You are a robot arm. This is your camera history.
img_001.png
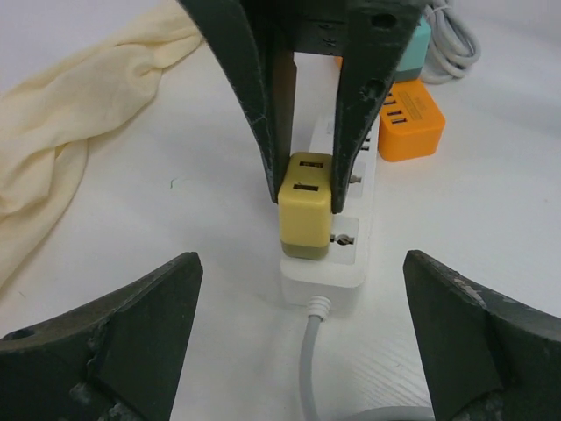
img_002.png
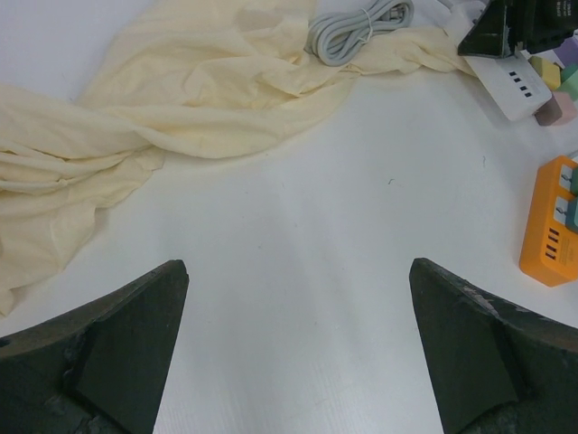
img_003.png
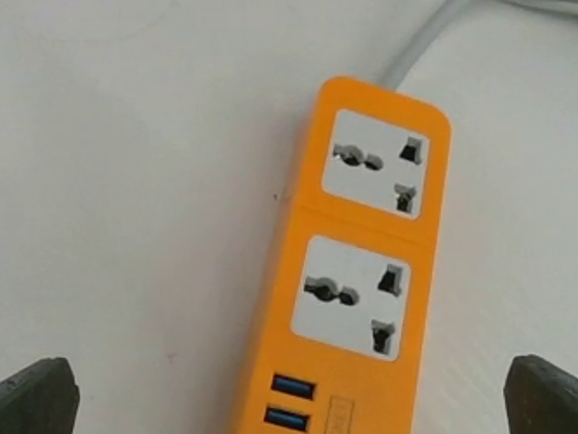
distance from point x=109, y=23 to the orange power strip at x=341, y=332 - 15 cm
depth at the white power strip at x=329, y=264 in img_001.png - 21 cm
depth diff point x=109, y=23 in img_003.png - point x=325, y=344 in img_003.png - 7 cm
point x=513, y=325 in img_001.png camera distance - 7 cm
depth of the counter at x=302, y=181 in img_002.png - 41 cm
